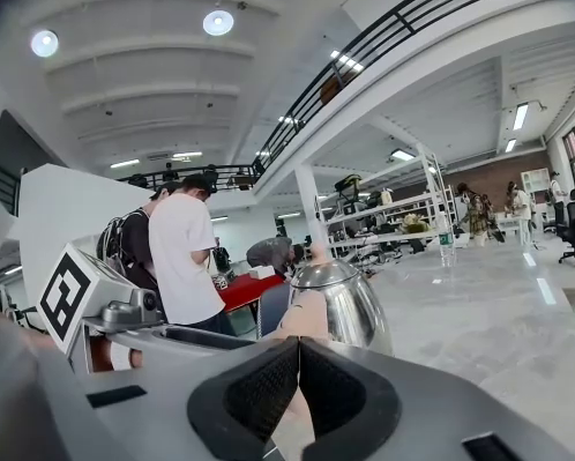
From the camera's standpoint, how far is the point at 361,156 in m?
3.90

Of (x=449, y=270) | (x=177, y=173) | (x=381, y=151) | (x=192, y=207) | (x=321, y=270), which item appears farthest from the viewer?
(x=177, y=173)

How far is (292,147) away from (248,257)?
2.25 meters

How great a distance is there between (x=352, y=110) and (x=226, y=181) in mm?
4394

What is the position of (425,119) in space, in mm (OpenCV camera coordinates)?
(2516, -2154, 2473)

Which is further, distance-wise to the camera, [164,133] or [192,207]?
[164,133]

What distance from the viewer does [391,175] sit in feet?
7.18

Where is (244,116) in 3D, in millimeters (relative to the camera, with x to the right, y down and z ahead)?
(-1322, -3479, 4834)

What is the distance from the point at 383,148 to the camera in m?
3.54

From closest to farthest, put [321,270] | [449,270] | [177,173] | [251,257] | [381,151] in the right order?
[321,270], [449,270], [251,257], [381,151], [177,173]

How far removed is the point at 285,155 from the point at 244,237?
9.590ft

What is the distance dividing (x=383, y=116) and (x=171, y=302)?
3559 millimetres

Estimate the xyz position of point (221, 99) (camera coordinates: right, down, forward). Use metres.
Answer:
(-2.061, -4.065, 4.677)

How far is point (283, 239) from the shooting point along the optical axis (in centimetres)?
257.3

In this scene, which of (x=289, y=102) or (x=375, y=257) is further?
(x=289, y=102)

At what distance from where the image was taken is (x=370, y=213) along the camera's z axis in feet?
7.58

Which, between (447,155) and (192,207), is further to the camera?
(447,155)

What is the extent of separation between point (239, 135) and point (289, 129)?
2.28 meters

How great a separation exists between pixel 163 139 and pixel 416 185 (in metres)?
9.31

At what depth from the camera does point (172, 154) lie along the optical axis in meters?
6.12

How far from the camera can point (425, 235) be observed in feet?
5.68

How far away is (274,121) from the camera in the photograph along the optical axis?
16.094 feet

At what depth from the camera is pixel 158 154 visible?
5.87 m
